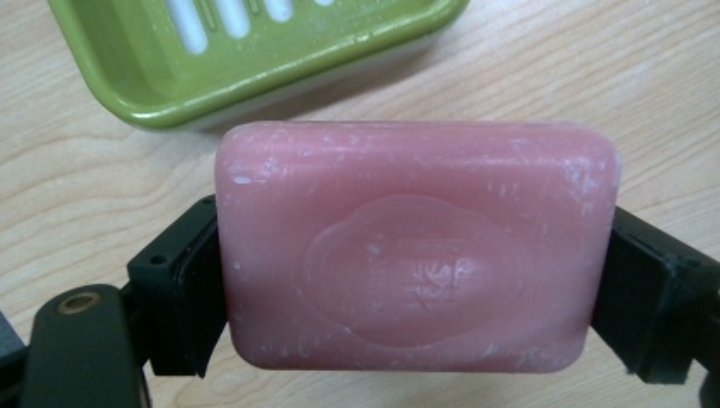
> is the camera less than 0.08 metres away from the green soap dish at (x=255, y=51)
Nope.
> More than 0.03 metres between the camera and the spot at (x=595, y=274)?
Yep.
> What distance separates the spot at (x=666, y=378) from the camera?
It's 0.07 metres away.
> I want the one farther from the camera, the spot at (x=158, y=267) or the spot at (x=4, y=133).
The spot at (x=4, y=133), it's more distant.
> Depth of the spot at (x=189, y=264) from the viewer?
Around 0.07 metres.
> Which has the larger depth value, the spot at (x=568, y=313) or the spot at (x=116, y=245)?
The spot at (x=116, y=245), it's more distant.
